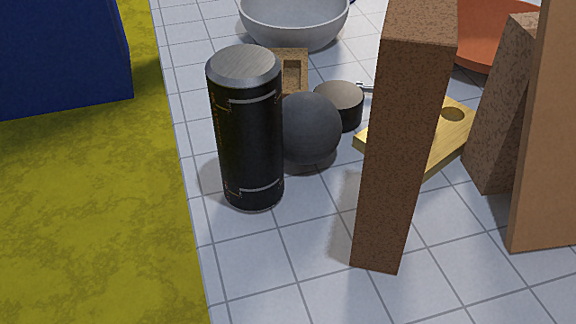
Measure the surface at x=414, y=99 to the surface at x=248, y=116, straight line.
12.3 cm
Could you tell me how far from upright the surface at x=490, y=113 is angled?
0°
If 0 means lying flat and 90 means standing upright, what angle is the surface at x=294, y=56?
3°
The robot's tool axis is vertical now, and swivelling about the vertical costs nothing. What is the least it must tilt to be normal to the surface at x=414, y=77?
90°
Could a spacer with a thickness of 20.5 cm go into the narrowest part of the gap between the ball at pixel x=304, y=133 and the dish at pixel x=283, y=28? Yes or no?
no
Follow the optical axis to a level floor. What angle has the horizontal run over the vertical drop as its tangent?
46°
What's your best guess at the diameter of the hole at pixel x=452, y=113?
2.4 cm
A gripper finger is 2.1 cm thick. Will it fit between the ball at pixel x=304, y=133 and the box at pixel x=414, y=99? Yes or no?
yes
